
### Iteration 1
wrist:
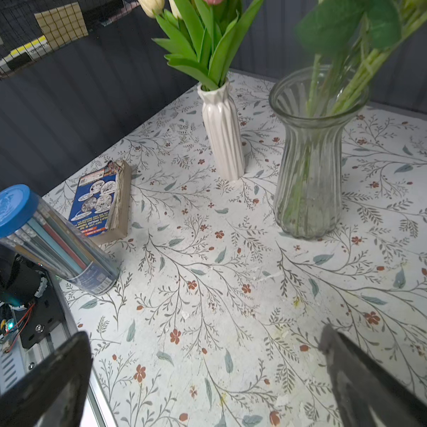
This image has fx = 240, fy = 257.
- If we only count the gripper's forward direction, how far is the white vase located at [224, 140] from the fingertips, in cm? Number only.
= 36.7

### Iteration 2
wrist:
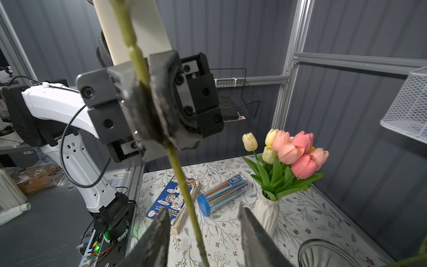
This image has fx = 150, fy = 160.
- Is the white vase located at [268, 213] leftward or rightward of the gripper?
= right
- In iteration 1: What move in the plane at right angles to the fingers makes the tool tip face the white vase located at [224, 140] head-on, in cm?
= 1.9 to the right; 0.1 up
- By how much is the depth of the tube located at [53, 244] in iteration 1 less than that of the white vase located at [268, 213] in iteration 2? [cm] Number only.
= 7.7
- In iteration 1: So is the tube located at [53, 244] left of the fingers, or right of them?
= left
